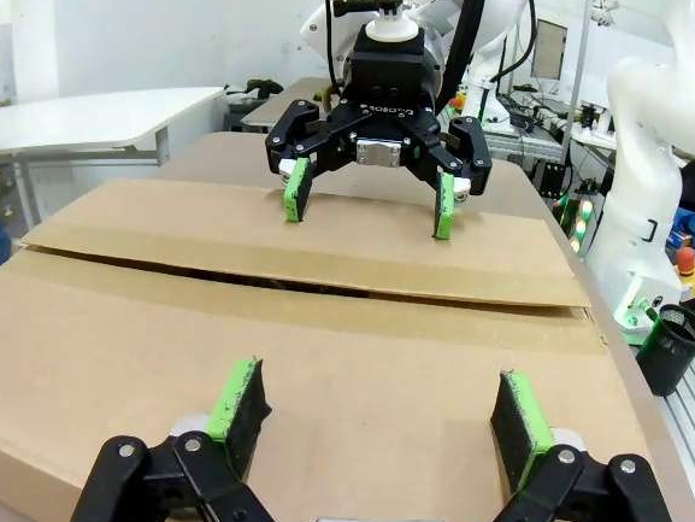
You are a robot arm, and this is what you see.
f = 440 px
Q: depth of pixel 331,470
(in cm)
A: 12.9
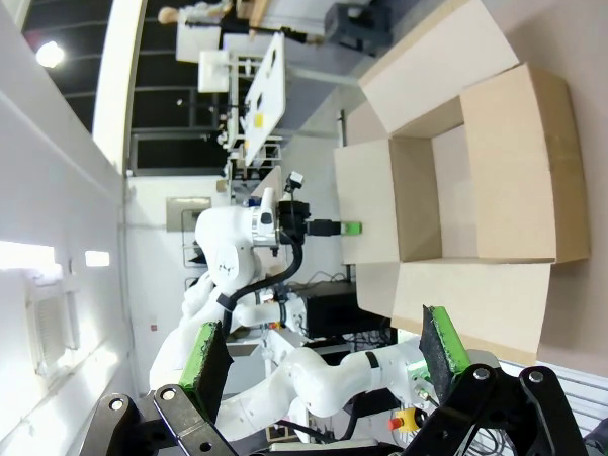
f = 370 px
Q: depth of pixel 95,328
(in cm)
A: 297.6
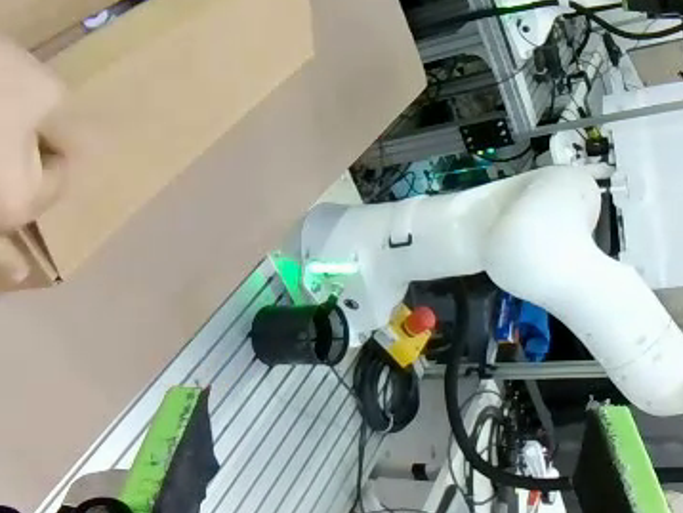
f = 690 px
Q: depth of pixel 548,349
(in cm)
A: 221.4
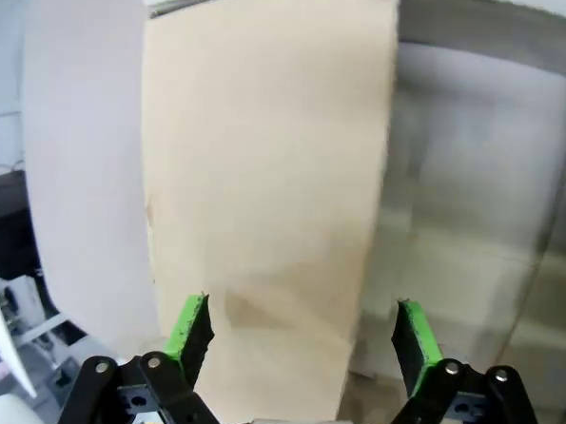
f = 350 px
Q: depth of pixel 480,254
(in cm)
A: 19.7
